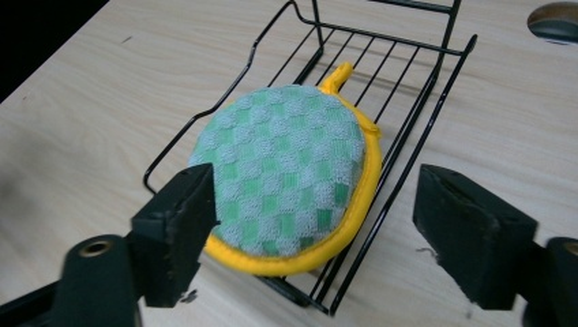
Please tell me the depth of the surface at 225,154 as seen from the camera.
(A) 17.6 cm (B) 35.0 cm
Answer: (A) 17.6 cm
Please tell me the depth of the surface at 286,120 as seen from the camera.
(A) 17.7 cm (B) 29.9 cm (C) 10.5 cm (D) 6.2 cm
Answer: (A) 17.7 cm
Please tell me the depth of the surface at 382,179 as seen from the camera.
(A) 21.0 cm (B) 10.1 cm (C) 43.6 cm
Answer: (A) 21.0 cm
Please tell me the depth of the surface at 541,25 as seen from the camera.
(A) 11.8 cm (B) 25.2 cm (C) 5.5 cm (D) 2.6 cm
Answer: (B) 25.2 cm
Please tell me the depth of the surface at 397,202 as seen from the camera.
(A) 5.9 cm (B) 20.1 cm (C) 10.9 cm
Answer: (B) 20.1 cm
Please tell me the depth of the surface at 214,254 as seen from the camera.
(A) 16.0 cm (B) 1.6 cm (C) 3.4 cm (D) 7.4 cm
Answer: (A) 16.0 cm
